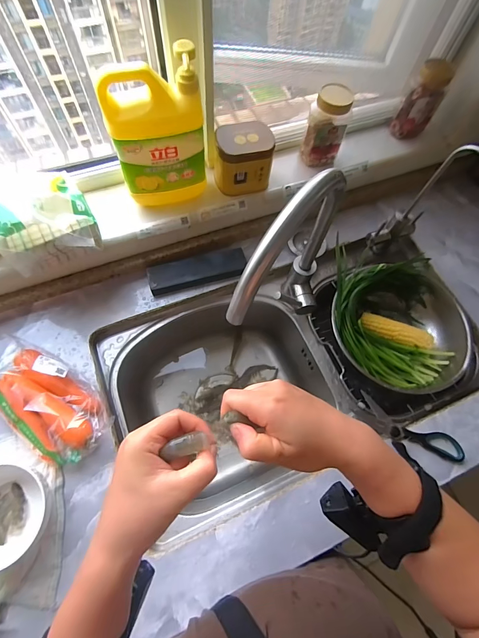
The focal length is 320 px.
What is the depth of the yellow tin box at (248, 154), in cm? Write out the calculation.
Edge pixels: (244, 122), (244, 195)
Physical size ≈ 14.0 cm
Apparent size = 195 - 122 = 73 px
Distance = focal length * physical size / apparent size = 320 * 14.0 / 73 = 61.4 cm
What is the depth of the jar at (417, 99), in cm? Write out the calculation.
Edge pixels: (445, 59), (401, 140)
Physical size ≈ 20.0 cm
Apparent size = sqrt((445 - 401)^2 + (140 - 59)^2) = 92 px
Distance = focal length * physical size / apparent size = 320 * 20.0 / 92 = 69.6 cm
